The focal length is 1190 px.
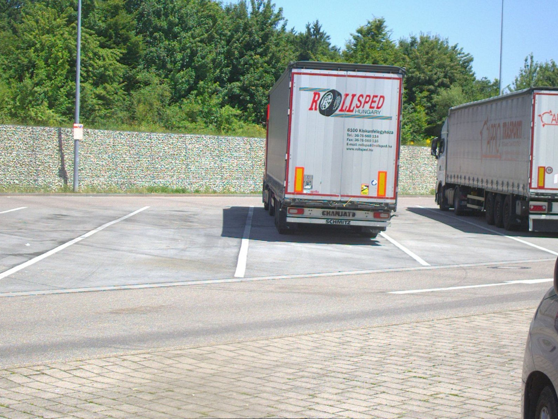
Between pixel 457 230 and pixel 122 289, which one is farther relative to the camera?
pixel 457 230

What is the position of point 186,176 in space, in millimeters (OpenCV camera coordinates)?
(-4093, -1456, 52544)

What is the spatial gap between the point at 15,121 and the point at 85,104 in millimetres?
4288

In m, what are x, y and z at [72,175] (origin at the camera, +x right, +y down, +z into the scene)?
(-8.35, -1.35, 48.15)

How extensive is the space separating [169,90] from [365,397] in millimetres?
46887

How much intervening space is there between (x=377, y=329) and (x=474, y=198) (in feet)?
105

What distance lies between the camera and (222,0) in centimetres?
6055

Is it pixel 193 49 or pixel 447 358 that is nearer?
pixel 447 358

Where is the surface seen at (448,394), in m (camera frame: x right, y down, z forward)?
(1.15, 1.25, 8.11)

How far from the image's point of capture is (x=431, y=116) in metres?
69.2

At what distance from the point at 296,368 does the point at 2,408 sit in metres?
2.48

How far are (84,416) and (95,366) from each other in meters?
1.51

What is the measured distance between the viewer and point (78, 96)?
51.7 meters

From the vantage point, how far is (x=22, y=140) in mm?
46789

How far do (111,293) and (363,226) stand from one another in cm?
1421

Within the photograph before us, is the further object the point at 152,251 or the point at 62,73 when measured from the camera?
the point at 62,73

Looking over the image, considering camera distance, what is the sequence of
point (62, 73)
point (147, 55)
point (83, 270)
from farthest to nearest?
point (147, 55) > point (62, 73) > point (83, 270)

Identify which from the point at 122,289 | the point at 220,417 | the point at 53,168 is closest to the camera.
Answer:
the point at 220,417

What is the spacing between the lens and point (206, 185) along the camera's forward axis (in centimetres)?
5316

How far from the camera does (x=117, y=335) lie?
11502 millimetres

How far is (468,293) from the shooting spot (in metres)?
16.6

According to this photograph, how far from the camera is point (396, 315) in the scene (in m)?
13.5

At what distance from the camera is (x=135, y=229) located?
2817 centimetres
